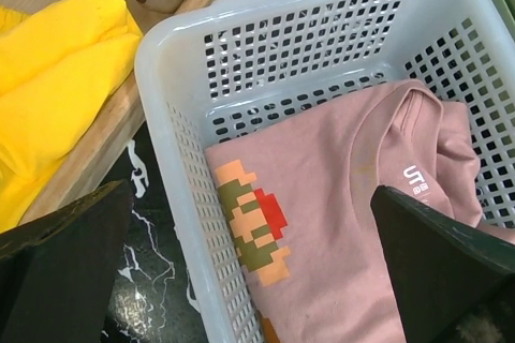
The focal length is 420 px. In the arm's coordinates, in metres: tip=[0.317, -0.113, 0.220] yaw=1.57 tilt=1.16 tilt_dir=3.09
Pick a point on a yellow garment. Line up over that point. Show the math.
Yellow garment: at (12, 85)
Where the gripper would land: (229, 231)
Offset right in the image ≈ -0.152 m
Offset up in the image ≈ 0.090 m
Image right, in the arm's axes = (cos(yaw), sin(yaw)) = (cos(1.57), sin(1.57)) = (0.001, 1.000)
Image up, in the arm's axes = (-sin(yaw), cos(yaw)) = (-1.000, 0.001)
Move = offset right × image right + offset up × image up = -0.152 × (0.001, 1.000) + 0.090 × (-1.000, 0.001) = (-0.090, -0.152) m
New position = tip + move = (0.317, -0.113) + (-0.090, -0.152) = (0.227, -0.265) m
Distance to move = √((-0.090)² + (-0.152)²) = 0.177 m
Lined up already (within 0.02 m)? 0.177 ≥ 0.02, so no
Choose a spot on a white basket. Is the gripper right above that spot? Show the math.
White basket: at (226, 69)
Where the gripper would land: (229, 231)
Offset right in the image ≈ -0.007 m
Offset up in the image ≈ 0.125 m
Image right, in the arm's axes = (cos(yaw), sin(yaw)) = (cos(1.57), sin(1.57)) = (0.001, 1.000)
Image up, in the arm's axes = (-sin(yaw), cos(yaw)) = (-1.000, 0.001)
Move = offset right × image right + offset up × image up = -0.007 × (0.001, 1.000) + 0.125 × (-1.000, 0.001) = (-0.125, -0.007) m
New position = tip + move = (0.317, -0.113) + (-0.125, -0.007) = (0.192, -0.120) m
Distance to move = √((-0.125)² + (-0.007)²) = 0.125 m
Lined up (within 0.02 m)? 0.125 ≥ 0.02, so no
